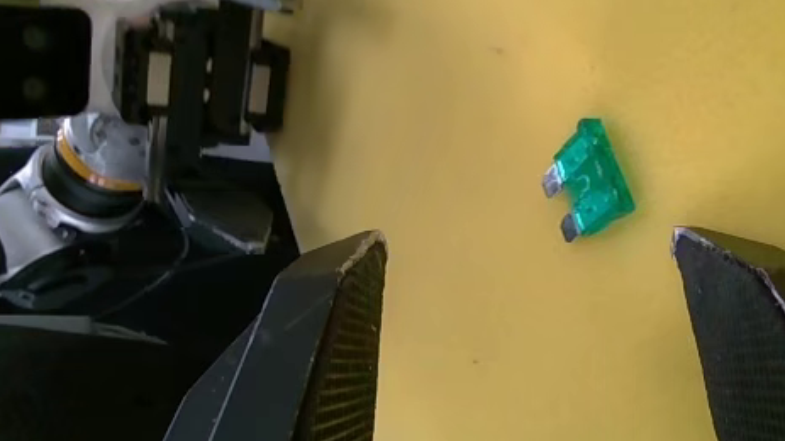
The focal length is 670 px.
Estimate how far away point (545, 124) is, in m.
0.134
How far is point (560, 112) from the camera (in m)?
0.130
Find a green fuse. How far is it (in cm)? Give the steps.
Position in the image: (587, 170)
Edges: (567, 142), (602, 229)
Span in pixels = √((602 - 567)² + (229 - 142)²) = 94 px
True span ≈ 1.7 cm
Distance = focal length · true span / span in pixels = 670 · 1.7 / 94 = 12.1 cm
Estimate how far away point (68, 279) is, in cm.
35.2
